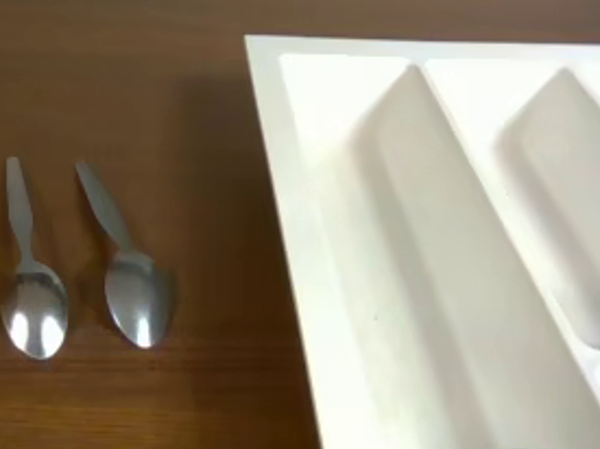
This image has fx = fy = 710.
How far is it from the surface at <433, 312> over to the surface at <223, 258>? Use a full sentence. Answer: The estimated distance from the surface at <223, 258> to the surface at <433, 312> is 9.6 cm.
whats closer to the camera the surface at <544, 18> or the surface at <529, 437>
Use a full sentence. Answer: Of the two, the surface at <544, 18> and the surface at <529, 437>, the one nearest the camera is the surface at <529, 437>.
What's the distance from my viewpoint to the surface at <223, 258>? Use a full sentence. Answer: Measured from the camera, the surface at <223, 258> is 33.2 cm away.
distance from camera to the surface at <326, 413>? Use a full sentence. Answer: From where the picture was taken, the surface at <326, 413> is about 22.5 cm away.
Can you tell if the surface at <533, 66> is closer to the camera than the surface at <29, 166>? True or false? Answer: False.
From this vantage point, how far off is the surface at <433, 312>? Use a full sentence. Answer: The camera is separated from the surface at <433, 312> by 32.9 cm.
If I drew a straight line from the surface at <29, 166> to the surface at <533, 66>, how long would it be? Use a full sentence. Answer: The direct distance between the surface at <29, 166> and the surface at <533, 66> works out to 27.7 cm.
